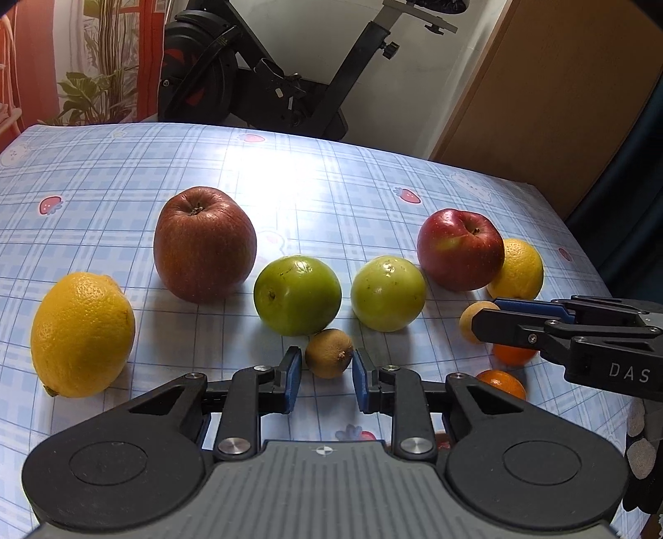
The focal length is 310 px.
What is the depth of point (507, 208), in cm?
38.9
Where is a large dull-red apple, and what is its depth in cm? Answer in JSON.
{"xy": [204, 244], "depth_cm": 15.2}
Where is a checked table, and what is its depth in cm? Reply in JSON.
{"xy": [124, 174], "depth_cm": 23.3}
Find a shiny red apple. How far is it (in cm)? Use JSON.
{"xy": [459, 249], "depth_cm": 20.5}
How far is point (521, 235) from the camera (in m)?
0.35
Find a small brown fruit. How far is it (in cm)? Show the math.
Location: (330, 353)
Endpoints: (318, 377), (339, 330)
Size in pixels = √((339 - 318)² + (377 - 330)²) = 51 px
True size ≈ 2.6 cm
Depth = focal length × true size / size in pixels = 310 × 2.6 / 51 = 15.8 cm
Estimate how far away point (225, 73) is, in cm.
79.3
